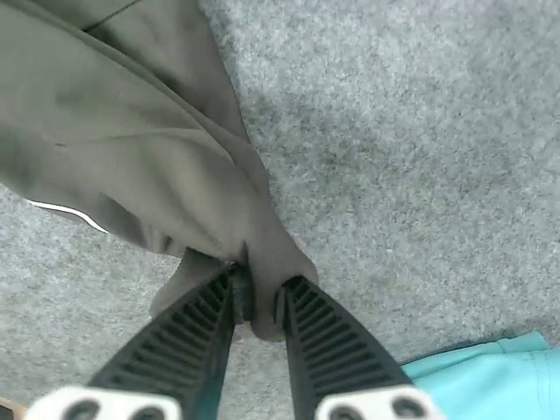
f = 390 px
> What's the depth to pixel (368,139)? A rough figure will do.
23 cm.
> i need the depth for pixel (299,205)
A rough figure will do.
23 cm.
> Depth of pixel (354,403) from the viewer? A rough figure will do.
7 cm.
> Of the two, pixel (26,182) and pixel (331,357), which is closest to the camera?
Pixel (331,357).
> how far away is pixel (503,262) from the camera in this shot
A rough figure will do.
26 cm.
